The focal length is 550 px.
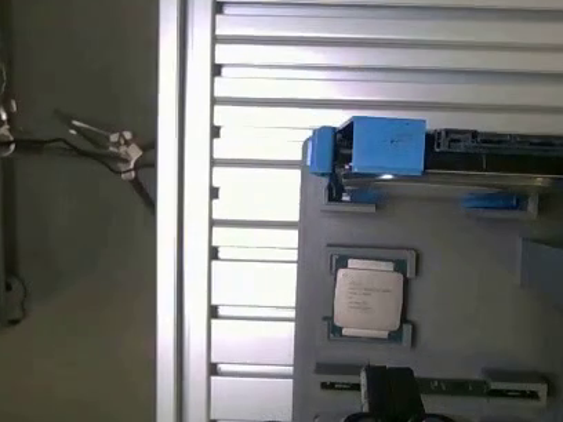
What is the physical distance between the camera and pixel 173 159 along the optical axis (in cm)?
36.8

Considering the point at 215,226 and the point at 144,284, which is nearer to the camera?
the point at 215,226

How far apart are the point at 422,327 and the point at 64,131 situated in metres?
1.063

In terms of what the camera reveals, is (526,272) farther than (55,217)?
No

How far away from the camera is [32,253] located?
1.261 m

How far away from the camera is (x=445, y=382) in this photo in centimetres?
33.5

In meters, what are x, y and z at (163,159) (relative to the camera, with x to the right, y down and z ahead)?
(-0.076, -0.034, 0.369)

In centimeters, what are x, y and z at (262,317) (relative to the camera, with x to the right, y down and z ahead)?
(-1.2, 7.2, 36.6)

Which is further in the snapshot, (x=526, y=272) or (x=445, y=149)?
(x=526, y=272)

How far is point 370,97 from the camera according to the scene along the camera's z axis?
0.352m

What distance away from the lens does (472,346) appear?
1.110 feet

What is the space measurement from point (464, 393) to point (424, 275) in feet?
0.255

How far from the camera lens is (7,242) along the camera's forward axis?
4.161 feet

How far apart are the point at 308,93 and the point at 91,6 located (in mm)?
1006

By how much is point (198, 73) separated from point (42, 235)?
3.337ft

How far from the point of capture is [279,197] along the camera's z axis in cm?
36.2

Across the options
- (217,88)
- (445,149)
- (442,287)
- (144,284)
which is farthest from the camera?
(144,284)

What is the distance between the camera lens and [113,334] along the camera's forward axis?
4.059 ft

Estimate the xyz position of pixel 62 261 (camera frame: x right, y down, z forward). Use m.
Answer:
(-0.479, 0.113, 1.251)

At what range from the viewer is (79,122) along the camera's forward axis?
1206 mm

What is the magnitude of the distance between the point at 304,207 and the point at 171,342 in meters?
0.128

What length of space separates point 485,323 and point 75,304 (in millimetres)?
1093

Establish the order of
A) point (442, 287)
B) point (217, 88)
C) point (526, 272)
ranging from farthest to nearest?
point (217, 88) > point (442, 287) > point (526, 272)
